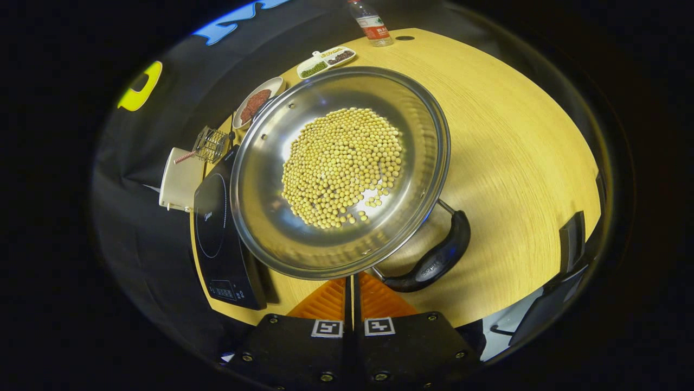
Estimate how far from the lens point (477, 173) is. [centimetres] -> 16.5 centimetres
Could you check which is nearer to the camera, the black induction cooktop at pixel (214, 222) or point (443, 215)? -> point (443, 215)
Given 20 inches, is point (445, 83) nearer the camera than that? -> yep
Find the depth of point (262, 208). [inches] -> 8.5 inches
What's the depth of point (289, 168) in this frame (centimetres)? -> 23.7 centimetres
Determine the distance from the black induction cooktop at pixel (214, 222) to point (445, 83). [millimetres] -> 518 millimetres
